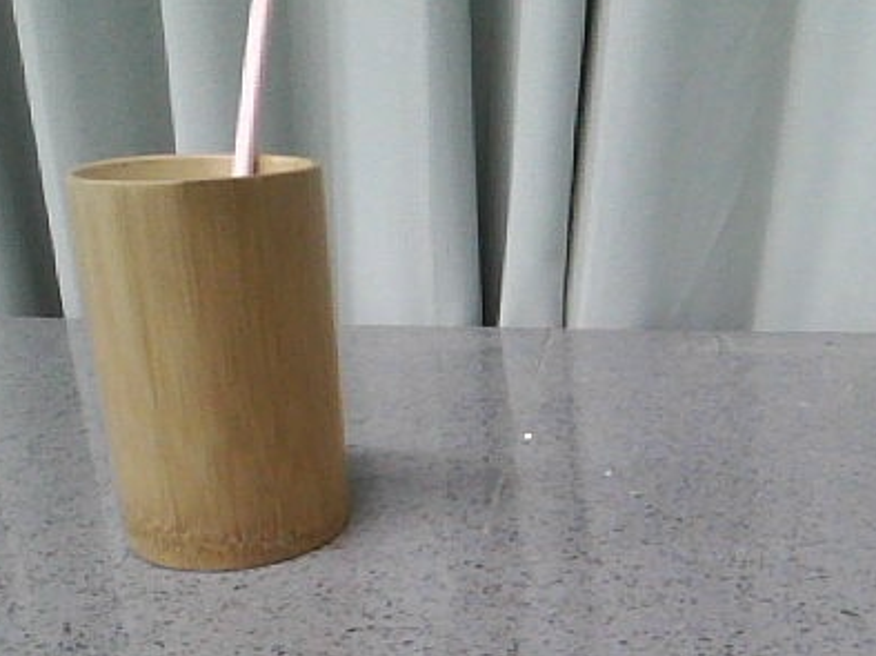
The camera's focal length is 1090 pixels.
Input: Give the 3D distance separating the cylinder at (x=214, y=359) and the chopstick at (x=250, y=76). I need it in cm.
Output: 11.1 centimeters
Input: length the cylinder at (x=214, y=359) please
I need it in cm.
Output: 14.7 centimeters
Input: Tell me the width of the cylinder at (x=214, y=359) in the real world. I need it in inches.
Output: 2.9 inches
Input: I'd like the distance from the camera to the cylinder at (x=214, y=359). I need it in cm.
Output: 34.0 centimeters
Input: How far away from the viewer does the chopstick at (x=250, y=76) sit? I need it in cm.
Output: 38.2 centimeters
